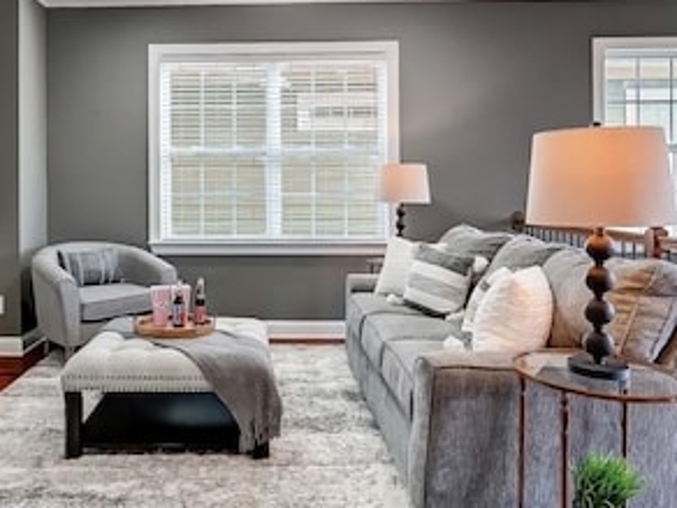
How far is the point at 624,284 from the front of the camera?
99.2 inches

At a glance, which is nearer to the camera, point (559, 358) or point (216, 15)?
point (559, 358)

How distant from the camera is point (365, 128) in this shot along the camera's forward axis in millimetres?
5395

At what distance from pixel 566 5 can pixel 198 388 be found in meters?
4.20

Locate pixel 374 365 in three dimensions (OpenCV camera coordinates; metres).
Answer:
(0.15, 0.51, 3.39)

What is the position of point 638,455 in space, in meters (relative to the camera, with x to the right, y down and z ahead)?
(0.97, 0.65, 2.50)

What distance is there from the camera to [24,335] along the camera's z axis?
15.7 feet

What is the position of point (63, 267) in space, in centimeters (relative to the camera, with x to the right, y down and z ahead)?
(-192, 10, 466)

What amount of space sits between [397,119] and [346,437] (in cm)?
279

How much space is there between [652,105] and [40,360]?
16.1 ft

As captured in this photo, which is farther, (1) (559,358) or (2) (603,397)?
(1) (559,358)

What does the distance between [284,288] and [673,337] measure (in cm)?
328

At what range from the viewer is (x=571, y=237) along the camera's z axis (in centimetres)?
513

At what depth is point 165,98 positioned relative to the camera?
5.22 metres

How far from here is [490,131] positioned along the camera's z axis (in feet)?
17.9

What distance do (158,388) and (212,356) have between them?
10.2 inches

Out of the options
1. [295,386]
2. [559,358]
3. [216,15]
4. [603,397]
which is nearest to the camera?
[603,397]

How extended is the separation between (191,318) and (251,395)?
0.59 meters

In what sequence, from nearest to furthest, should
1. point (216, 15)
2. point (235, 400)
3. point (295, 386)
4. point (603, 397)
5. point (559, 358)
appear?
1. point (603, 397)
2. point (559, 358)
3. point (235, 400)
4. point (295, 386)
5. point (216, 15)

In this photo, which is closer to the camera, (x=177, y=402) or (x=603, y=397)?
(x=603, y=397)

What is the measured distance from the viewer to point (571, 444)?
8.08ft

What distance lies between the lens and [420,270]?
3.94m

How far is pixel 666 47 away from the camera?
5480 millimetres
